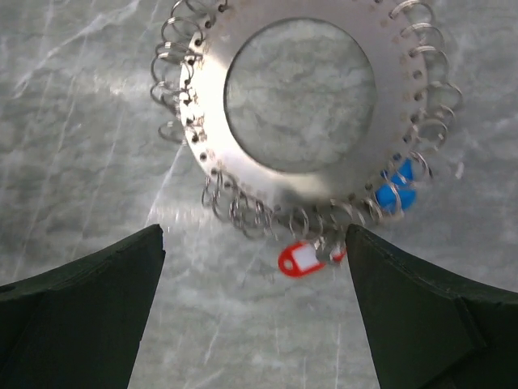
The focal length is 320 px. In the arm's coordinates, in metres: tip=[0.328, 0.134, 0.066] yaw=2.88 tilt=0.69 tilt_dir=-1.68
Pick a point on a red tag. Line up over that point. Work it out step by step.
Red tag: pixel (299, 259)
Spot straight below the gripper: (268, 205)
Error right in the image ≈ 0.020 m
Error up in the image ≈ -0.036 m
Image right, in the arm's axes = (cos(yaw), sin(yaw)) = (cos(2.88), sin(2.88)) = (-0.966, 0.259)
Image up, in the arm's axes = (-sin(yaw), cos(yaw)) = (-0.259, -0.966)
Move = error right * image right + error up * image up = 0.020 * (-0.966, 0.259) + (-0.036) * (-0.259, -0.966) = (-0.010, 0.040) m
Target = tip + move = (0.328, 0.134) + (-0.010, 0.040) = (0.318, 0.174) m
Length of the move = sqrt((-0.010)^2 + 0.040^2) = 0.041 m
Already lined up (within 0.02 m)? 0.041 >= 0.02, so no
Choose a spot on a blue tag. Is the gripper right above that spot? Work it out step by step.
Blue tag: pixel (396, 186)
Spot straight below the gripper: (268, 205)
Error right in the image ≈ 0.076 m
Error up in the image ≈ 0.014 m
Image right, in the arm's axes = (cos(yaw), sin(yaw)) = (cos(2.88), sin(2.88)) = (-0.966, 0.259)
Image up, in the arm's axes = (-sin(yaw), cos(yaw)) = (-0.259, -0.966)
Move = error right * image right + error up * image up = 0.076 * (-0.966, 0.259) + 0.014 * (-0.259, -0.966) = (-0.077, 0.006) m
Target = tip + move = (0.328, 0.134) + (-0.077, 0.006) = (0.251, 0.140) m
Length of the move = sqrt((-0.077)^2 + 0.006^2) = 0.077 m
Lined up (within 0.02 m)? 0.077 >= 0.02, so no
